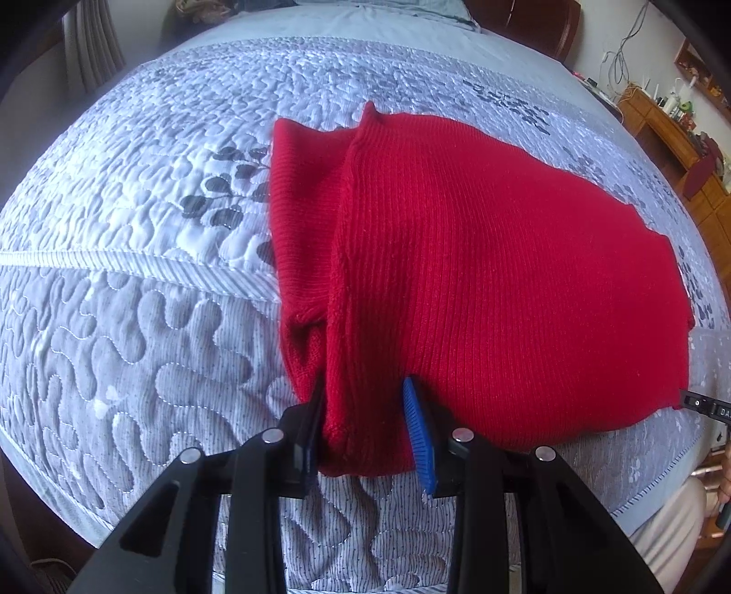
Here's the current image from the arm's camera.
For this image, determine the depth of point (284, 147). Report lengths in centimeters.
14.9 cm

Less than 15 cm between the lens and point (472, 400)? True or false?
True

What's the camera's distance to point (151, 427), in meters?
0.091 m

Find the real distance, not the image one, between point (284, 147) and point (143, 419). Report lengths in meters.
0.171 m

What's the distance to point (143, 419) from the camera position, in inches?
3.6 in

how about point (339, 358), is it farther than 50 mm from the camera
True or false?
True

